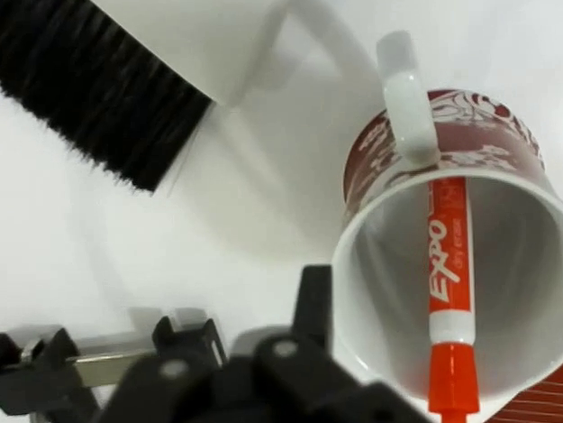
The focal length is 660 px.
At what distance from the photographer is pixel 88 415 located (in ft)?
1.183

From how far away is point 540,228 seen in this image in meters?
0.262

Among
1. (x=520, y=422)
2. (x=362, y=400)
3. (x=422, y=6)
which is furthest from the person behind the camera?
(x=520, y=422)

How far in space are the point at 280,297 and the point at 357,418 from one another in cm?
24.2

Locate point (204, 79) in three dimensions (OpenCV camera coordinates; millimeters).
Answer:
(-28, -49, 252)

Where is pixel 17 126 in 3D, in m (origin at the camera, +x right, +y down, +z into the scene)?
(-0.115, -0.037, 0.307)

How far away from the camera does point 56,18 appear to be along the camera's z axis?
0.260 metres

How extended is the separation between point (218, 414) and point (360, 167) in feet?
0.490

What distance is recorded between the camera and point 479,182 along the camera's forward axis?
0.951ft

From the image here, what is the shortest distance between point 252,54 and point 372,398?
173 millimetres

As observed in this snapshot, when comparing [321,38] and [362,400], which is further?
[321,38]

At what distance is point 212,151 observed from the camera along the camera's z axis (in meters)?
0.300

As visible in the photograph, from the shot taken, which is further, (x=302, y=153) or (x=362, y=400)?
(x=302, y=153)

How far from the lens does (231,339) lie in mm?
347

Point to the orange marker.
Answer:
[452, 274]

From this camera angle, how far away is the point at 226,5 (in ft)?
0.771

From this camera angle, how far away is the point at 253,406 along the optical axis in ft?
0.375
